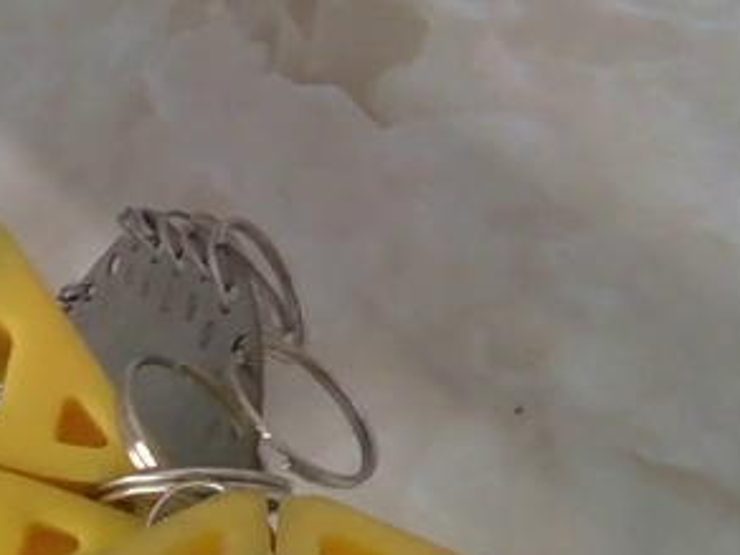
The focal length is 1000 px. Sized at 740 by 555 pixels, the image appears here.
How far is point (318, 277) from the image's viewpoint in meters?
0.205

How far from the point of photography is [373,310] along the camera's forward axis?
0.648 feet

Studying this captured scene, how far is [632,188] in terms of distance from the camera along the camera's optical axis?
0.182m

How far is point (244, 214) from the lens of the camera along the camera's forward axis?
217 millimetres

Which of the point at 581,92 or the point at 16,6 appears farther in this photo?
the point at 16,6

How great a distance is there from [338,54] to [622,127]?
2.58 inches

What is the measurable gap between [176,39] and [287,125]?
1.76 inches

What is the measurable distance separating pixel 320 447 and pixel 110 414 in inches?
3.59

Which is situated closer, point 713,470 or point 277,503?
point 277,503

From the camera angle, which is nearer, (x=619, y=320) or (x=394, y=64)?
(x=619, y=320)

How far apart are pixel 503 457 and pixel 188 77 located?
0.384 ft

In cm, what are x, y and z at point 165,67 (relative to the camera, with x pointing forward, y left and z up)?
(23.9, 5.0, 5.2)

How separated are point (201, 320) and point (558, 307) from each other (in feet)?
0.230

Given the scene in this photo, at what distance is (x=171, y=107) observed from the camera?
0.771 ft

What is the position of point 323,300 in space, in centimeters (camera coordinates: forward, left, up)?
(20.3, 1.0, -0.4)

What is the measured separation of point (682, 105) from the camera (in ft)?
0.597

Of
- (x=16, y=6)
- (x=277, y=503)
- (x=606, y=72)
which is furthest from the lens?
(x=16, y=6)

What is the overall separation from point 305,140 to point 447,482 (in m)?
0.078

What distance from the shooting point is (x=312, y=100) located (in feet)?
0.712

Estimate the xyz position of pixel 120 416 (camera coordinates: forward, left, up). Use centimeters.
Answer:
(10.8, 2.7, -1.5)

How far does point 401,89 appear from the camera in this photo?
0.683ft

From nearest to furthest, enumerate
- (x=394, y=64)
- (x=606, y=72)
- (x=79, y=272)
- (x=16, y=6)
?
(x=606, y=72), (x=394, y=64), (x=79, y=272), (x=16, y=6)

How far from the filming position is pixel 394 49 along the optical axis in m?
0.212
